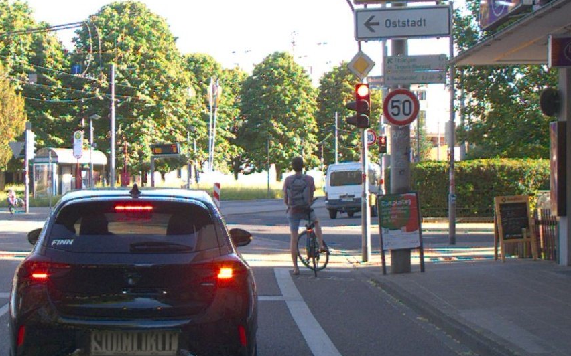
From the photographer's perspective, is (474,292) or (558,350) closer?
(558,350)

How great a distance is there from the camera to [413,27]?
58.4ft

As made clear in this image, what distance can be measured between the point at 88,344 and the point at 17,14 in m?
71.7

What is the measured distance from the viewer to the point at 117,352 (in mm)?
6761

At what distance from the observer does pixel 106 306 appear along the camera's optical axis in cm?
686

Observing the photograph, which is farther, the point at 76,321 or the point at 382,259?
the point at 382,259

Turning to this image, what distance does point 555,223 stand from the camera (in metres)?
18.9

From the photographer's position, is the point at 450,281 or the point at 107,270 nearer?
the point at 107,270

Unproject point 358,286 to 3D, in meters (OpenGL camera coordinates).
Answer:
(1.05, -1.51, -16.01)

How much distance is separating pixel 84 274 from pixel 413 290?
312 inches

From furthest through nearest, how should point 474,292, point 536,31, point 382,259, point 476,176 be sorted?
point 476,176, point 382,259, point 536,31, point 474,292

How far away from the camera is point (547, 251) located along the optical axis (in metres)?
19.5

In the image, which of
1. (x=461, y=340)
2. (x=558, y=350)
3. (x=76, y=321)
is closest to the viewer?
(x=76, y=321)

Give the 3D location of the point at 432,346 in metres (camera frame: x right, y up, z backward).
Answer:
(1.35, -1.49, -10.19)

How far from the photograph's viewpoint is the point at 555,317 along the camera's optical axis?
36.5ft

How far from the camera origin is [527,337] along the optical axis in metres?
9.86

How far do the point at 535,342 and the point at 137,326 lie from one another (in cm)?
426

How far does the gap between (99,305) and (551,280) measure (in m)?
9.26

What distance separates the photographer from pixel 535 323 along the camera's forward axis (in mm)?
10719

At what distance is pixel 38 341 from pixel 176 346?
3.00ft

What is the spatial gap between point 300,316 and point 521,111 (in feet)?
99.4

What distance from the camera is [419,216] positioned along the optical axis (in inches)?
1484

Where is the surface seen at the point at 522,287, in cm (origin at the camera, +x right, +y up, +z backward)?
(295, -132, -1395)
